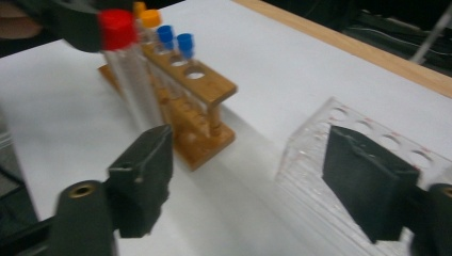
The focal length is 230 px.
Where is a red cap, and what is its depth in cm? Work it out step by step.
Position in the image: (118, 32)
Edge pixels: (101, 31), (134, 26)
Span in pixels = sqrt((134 - 101)**2 + (31 - 26)**2) = 33 px
Real span ~ 1.4 cm
Depth = focal length * real span / span in pixels = 230 * 1.4 / 33 = 9.8 cm
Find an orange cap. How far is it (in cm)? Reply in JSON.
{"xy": [149, 16], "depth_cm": 23.4}
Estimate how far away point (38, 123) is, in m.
0.306
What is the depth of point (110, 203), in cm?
6.7
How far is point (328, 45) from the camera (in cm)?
43.7
